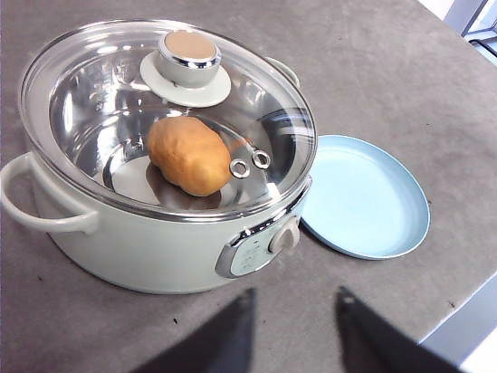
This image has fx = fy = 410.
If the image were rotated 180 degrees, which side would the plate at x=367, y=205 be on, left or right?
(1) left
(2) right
(1)
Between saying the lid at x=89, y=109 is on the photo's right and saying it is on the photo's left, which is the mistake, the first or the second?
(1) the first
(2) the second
(1)
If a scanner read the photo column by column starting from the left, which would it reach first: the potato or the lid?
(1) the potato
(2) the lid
(2)
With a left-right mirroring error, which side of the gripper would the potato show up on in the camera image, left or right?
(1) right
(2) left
(1)
